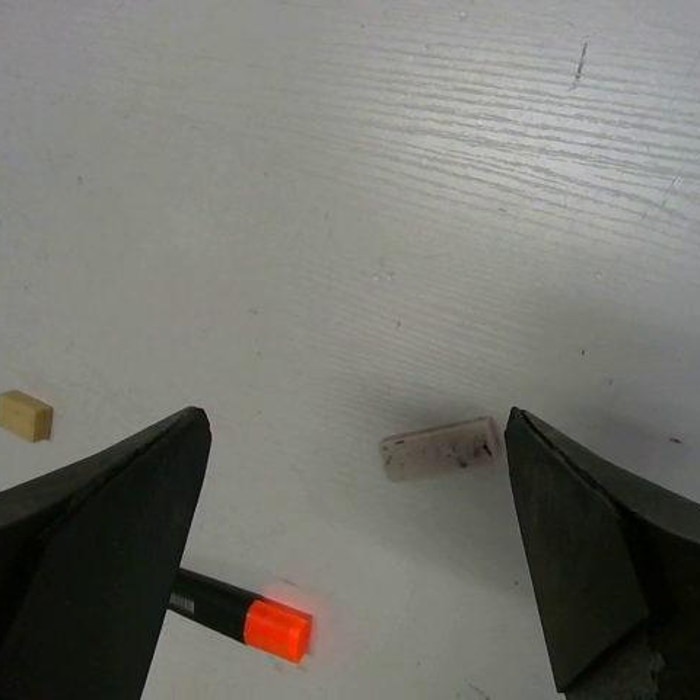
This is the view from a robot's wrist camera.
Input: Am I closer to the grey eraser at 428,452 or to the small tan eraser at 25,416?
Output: the grey eraser
